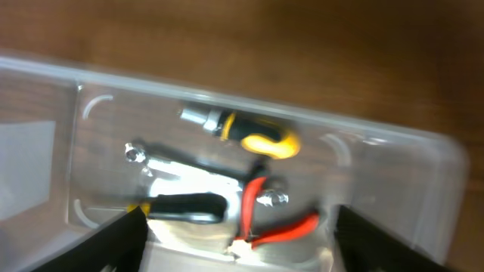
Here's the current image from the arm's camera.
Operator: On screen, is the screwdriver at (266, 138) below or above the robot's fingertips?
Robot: above
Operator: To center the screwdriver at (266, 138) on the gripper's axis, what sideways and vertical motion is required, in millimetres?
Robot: 23 millimetres to the right, 22 millimetres down
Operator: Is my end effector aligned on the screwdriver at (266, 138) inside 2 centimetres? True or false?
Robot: false
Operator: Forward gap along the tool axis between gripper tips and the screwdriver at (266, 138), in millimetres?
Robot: 126 millimetres
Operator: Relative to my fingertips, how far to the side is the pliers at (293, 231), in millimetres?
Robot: 54 millimetres to the right
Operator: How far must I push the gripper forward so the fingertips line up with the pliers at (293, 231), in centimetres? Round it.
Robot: 12 centimetres
